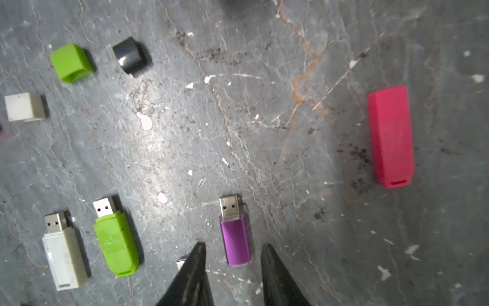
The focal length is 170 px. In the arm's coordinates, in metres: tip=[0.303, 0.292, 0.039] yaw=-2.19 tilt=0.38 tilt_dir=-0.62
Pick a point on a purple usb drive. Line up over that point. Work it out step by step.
Purple usb drive: pixel (233, 228)
Going straight down, the gripper lands at: (237, 229)
Gap right in the picture: about -0.003 m
Gap up in the picture: about 0.000 m
Picture right, in the arm's axes = (cos(yaw), sin(yaw)) = (cos(-2.19), sin(-2.19)) = (-0.580, -0.814)
Picture up, in the arm's axes = (-sin(yaw), cos(yaw)) = (0.814, -0.580)
Move = gap right * picture right + gap up * picture up = -0.003 * (-0.580, -0.814) + 0.000 * (0.814, -0.580) = (0.002, 0.002) m
Goal = tip + move = (0.303, 0.292) + (0.002, 0.002) = (0.305, 0.294) m
Distance to move = sqrt(0.002^2 + 0.002^2) = 0.003 m
Lined up already (within 0.02 m)? 0.003 < 0.02, so yes
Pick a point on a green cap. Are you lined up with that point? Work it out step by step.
Green cap: pixel (72, 65)
Going straight down, the gripper lands at: (237, 229)
Gap right in the picture: about -0.106 m
Gap up in the picture: about 0.101 m
Picture right, in the arm's axes = (cos(yaw), sin(yaw)) = (cos(-2.19), sin(-2.19)) = (-0.580, -0.814)
Picture up, in the arm's axes = (-sin(yaw), cos(yaw)) = (0.814, -0.580)
Move = gap right * picture right + gap up * picture up = -0.106 * (-0.580, -0.814) + 0.101 * (0.814, -0.580) = (0.144, 0.028) m
Goal = tip + move = (0.303, 0.292) + (0.144, 0.028) = (0.447, 0.320) m
Distance to move = sqrt(0.144^2 + 0.028^2) = 0.147 m
Lined up (within 0.02 m)? 0.147 >= 0.02, so no
